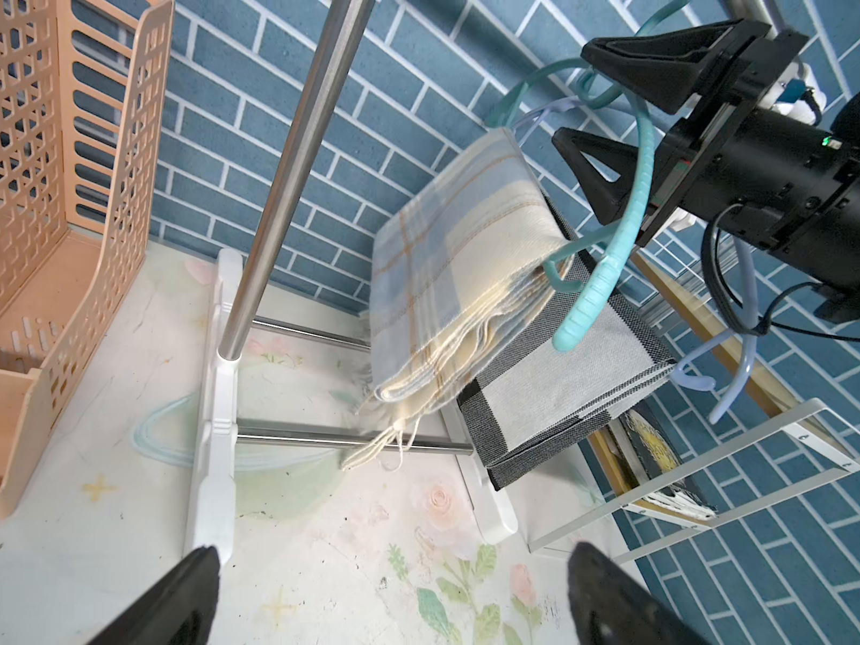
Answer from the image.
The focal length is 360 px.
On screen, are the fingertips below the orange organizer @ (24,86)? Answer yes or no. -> Yes.
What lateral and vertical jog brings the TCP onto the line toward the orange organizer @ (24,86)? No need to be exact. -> Left: 12in, up: 5in.
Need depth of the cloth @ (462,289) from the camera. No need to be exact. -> 13in.
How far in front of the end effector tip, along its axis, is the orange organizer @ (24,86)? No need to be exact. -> 11in.
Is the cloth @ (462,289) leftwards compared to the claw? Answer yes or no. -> No.
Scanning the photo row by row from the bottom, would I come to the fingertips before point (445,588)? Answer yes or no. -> No.
